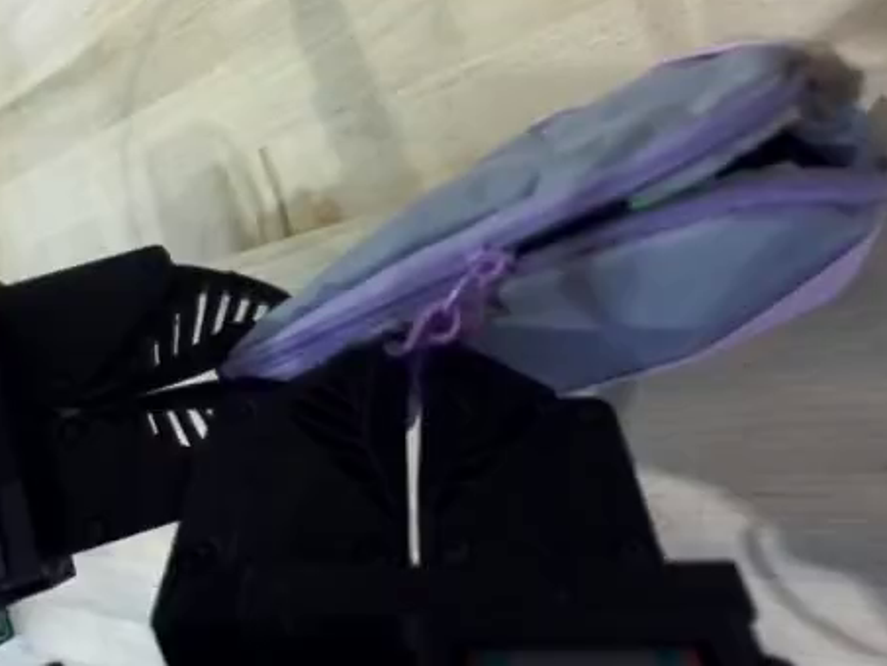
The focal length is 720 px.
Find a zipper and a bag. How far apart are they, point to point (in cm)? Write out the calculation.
Zipper: pixel (756, 108), depth: about 15.8 cm
Bag: pixel (668, 218), depth: about 16.3 cm
Offset across the image: about 2.9 cm
Depth offset = 16.3 - 15.8 = 0.5 cm
Straight-line distance = sqrt(offset across the image^2 + depth offset^2) = sqrt(2.9^2 + 0.5^2) = 2.9 cm
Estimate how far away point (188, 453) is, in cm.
22.1
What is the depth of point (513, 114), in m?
0.269
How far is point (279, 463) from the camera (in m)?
0.133
